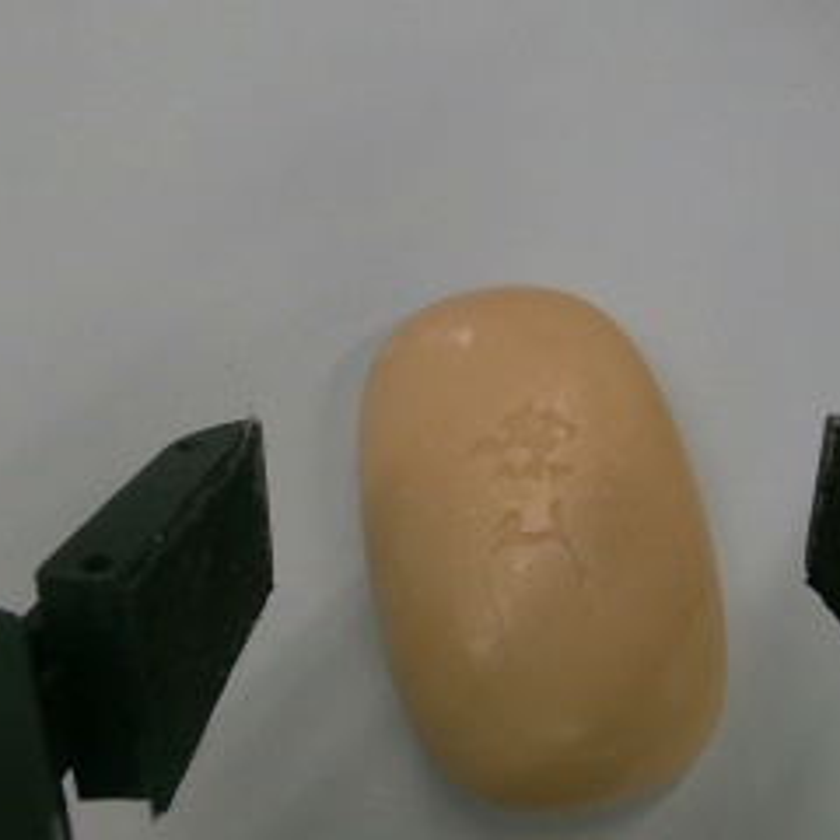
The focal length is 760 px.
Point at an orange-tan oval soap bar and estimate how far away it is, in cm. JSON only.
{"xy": [540, 544], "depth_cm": 12.1}
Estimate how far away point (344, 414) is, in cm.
15.8
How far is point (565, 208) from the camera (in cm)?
17.9
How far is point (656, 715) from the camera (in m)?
0.116
